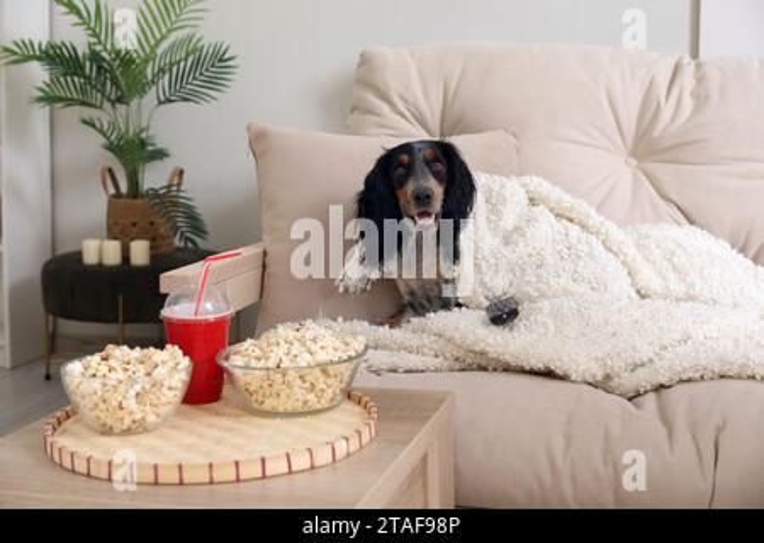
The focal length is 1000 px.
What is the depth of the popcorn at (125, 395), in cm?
113.9
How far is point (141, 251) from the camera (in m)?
2.676
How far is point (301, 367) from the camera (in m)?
1.210
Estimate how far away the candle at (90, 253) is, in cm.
270.9
